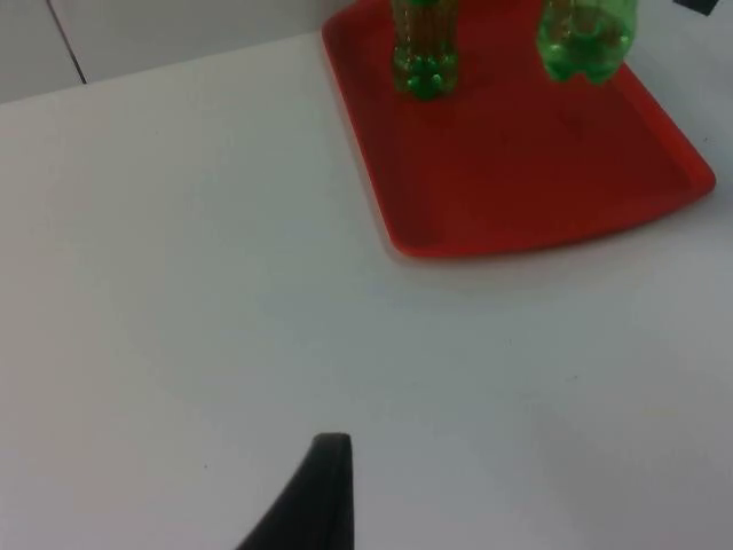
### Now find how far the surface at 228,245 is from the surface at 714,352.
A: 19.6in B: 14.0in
B

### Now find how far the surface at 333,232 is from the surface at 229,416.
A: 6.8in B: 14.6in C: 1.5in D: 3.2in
A

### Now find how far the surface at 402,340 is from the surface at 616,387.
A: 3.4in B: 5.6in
B

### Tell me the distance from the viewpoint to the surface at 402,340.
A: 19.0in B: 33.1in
A

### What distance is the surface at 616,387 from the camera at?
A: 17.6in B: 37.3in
A

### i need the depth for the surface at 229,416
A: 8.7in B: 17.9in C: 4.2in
B

